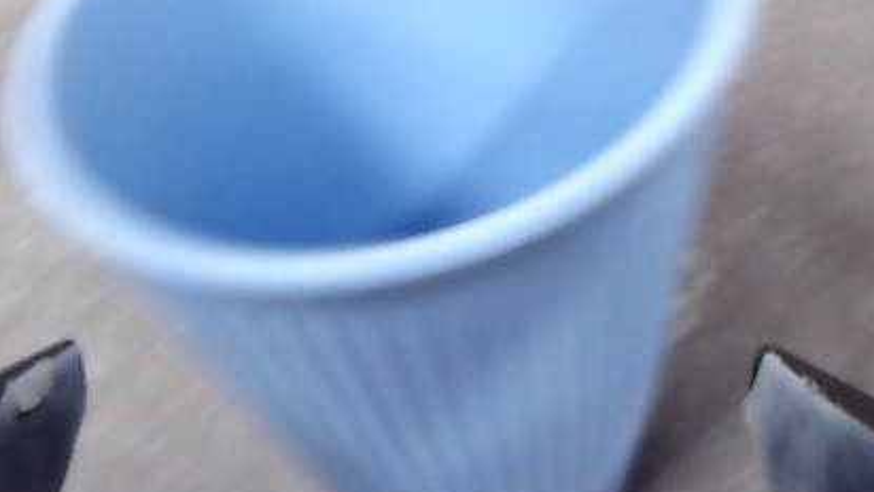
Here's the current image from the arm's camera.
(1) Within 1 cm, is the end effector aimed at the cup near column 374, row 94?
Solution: nope
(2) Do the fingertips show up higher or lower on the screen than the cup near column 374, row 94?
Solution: lower
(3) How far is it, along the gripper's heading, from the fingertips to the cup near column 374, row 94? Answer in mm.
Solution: 26
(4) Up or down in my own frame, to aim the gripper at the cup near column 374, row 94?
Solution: up
